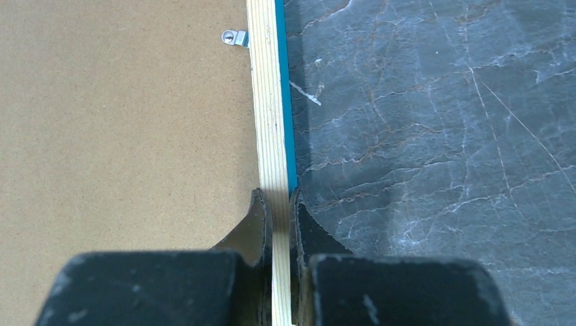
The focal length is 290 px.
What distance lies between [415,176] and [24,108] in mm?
250

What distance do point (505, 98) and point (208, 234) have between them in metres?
0.166

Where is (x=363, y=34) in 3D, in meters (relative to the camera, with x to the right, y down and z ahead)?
(0.040, -0.068, 0.153)

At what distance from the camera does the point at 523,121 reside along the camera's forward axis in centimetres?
13.6

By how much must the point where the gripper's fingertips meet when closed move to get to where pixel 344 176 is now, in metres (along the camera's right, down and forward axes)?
(0.032, -0.010, 0.006)

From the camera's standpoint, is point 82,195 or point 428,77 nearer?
point 428,77

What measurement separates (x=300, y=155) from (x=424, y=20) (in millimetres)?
92

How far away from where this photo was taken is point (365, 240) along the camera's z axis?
0.152m

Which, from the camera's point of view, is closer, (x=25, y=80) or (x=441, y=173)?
(x=441, y=173)

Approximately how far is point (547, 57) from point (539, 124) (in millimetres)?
31

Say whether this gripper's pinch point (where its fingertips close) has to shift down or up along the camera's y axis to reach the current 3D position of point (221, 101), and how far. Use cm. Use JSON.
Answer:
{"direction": "up", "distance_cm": 5.2}

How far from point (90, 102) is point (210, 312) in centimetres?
20.0

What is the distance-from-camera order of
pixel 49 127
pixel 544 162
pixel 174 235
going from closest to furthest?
1. pixel 544 162
2. pixel 174 235
3. pixel 49 127

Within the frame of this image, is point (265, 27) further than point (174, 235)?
No

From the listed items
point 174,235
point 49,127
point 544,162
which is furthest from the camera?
point 49,127

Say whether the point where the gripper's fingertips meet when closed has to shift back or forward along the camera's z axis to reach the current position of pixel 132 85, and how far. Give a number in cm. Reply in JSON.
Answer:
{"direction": "forward", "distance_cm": 2.6}

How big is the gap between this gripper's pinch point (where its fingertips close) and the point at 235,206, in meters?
0.031

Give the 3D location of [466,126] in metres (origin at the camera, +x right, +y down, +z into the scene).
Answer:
(0.087, -0.018, 0.141)

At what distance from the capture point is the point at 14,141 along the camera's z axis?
0.653 feet

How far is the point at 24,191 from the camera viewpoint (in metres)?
0.198

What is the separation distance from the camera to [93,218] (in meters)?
0.186

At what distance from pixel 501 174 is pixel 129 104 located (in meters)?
0.204

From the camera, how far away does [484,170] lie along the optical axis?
13.9 centimetres

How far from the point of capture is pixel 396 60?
149 mm

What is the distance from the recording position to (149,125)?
17.3cm

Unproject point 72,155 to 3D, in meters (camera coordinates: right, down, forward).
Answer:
(-0.138, -0.006, 0.188)

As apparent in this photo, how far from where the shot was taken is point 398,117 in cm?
14.9
